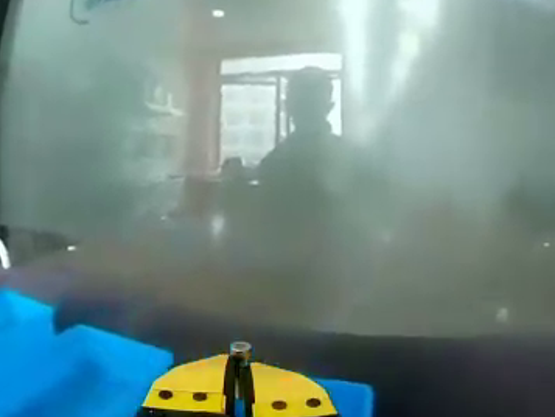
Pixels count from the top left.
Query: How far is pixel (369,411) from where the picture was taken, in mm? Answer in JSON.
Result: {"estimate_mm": 194}
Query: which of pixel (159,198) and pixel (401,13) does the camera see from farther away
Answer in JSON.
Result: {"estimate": "pixel (159,198)"}
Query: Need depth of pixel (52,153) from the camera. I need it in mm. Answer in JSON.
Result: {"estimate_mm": 508}
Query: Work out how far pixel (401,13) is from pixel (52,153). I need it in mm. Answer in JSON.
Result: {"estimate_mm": 622}
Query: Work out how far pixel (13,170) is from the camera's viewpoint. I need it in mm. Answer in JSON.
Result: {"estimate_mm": 548}
